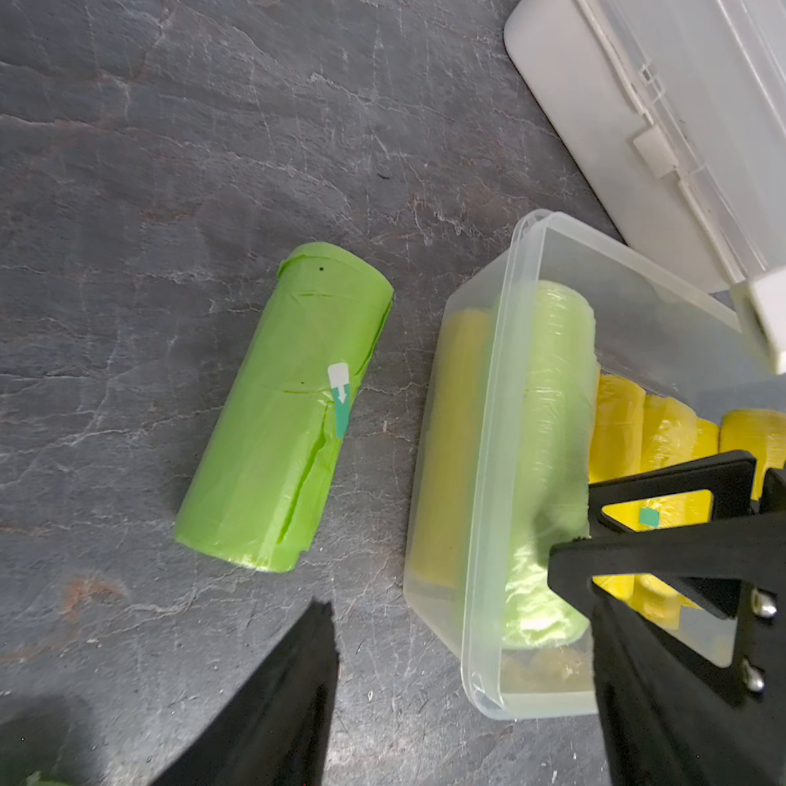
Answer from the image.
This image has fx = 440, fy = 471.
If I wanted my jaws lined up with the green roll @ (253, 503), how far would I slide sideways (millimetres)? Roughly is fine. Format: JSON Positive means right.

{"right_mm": -75}

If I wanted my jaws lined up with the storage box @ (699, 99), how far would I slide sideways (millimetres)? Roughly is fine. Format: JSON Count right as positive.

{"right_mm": 149}

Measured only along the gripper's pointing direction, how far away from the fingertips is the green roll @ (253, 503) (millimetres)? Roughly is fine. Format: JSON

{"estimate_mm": 63}

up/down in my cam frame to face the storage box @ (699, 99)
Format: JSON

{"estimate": "up"}

